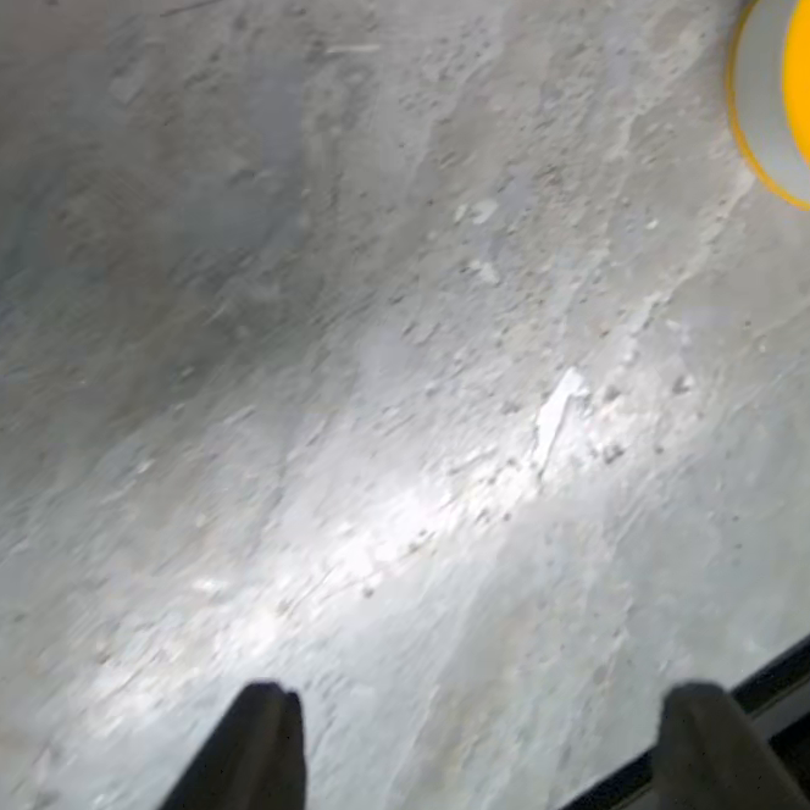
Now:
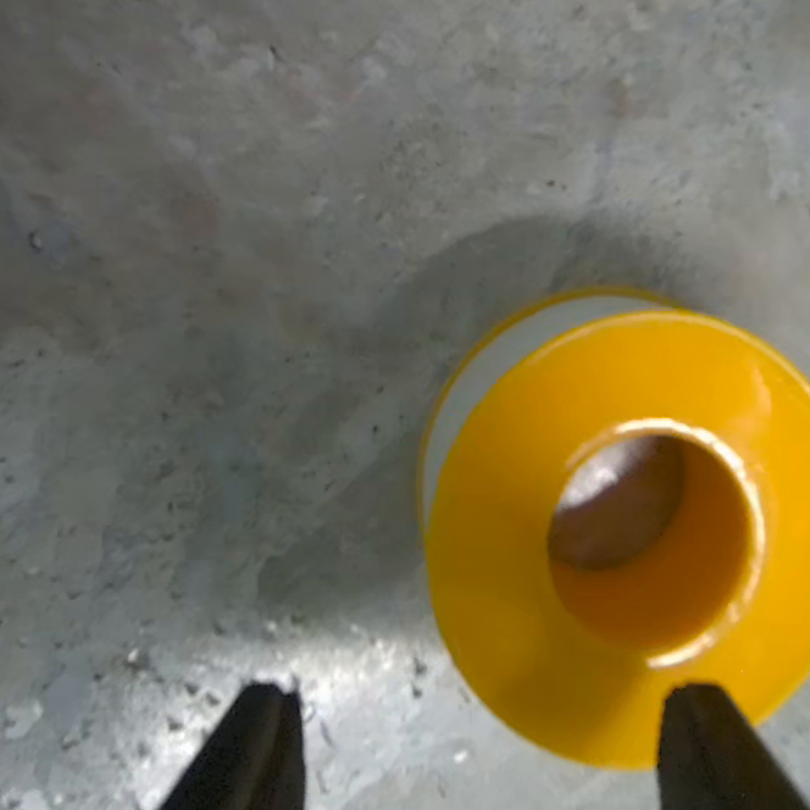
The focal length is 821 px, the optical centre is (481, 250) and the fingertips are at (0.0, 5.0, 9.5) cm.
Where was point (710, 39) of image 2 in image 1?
out of view
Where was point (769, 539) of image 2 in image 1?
out of view
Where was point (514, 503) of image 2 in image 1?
out of view
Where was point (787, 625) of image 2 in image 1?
out of view
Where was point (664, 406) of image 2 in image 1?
out of view
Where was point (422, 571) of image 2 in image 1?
[730, 128]
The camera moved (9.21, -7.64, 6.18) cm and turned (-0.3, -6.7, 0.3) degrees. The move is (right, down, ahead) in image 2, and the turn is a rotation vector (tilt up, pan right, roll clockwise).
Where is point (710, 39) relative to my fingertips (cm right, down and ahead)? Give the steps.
Match in image 1: out of view, so can't triangulate
Depth ≈ 12.8 cm
Right of the camera ≈ 3.6 cm
Down from the camera ≈ -3.1 cm
From the fingertips = (right, down, depth) − fingertips = (3.6, -3.1, 12.8) − (0.0, 5.0, 9.5) = (3.6, -8.1, 3.3) cm
Would closing now pinch that exact spot? no
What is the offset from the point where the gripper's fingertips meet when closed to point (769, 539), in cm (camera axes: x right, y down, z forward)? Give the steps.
Match in image 1: out of view, so can't triangulate
Depth ≈ 11.0 cm
Right of the camera ≈ 3.9 cm
Down from the camera ≈ 3.6 cm
From the fingertips = (right, down, depth) − fingertips = (3.9, 3.6, 11.0) − (0.0, 5.0, 9.5) = (3.9, -1.4, 1.5) cm
Would closing now pinch that exact spot? no
